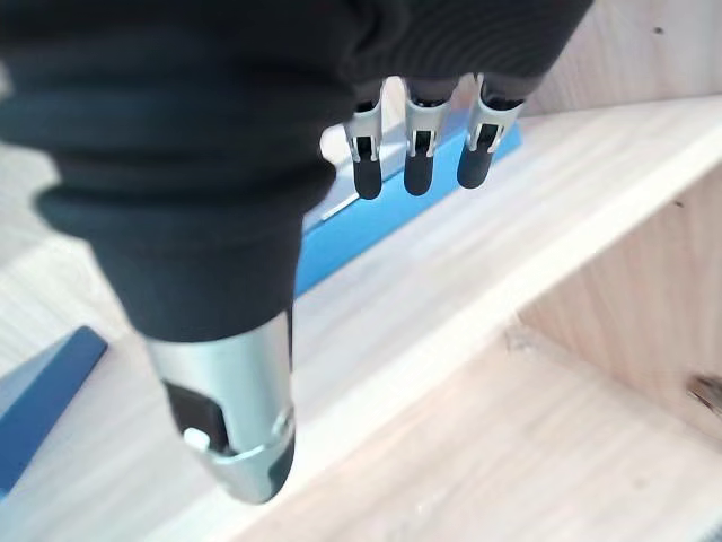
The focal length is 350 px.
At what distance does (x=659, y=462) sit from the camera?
0.319 m

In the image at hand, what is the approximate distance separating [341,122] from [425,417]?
0.430 metres

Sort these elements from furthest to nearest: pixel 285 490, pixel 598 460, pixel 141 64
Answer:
pixel 598 460
pixel 285 490
pixel 141 64

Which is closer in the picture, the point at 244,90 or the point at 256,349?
the point at 244,90

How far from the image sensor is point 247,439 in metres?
0.073

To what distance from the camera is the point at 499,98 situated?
0.115 meters

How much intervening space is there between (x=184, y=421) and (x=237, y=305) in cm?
3.0

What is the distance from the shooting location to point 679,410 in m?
0.323

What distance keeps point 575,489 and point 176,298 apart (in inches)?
16.11

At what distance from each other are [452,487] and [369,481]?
0.090m

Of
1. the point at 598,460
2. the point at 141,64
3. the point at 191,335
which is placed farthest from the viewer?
the point at 598,460

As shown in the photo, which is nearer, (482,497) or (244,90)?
(244,90)

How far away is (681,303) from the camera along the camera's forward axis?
0.248 metres

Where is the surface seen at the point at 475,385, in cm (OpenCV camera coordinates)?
(16.4, 12.1, 44.4)

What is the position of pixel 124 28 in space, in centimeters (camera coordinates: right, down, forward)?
(-2.3, -2.7, 3.7)

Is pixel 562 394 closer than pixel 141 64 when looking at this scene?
No

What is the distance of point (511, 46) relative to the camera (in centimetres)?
6.8

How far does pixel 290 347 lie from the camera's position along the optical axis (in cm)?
7.5

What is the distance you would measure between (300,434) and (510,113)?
0.130m

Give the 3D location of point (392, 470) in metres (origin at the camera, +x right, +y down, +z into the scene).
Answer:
(0.054, 0.204, 0.400)

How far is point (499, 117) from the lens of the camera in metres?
0.127

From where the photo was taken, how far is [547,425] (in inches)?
15.05

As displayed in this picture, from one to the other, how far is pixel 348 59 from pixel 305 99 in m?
0.011
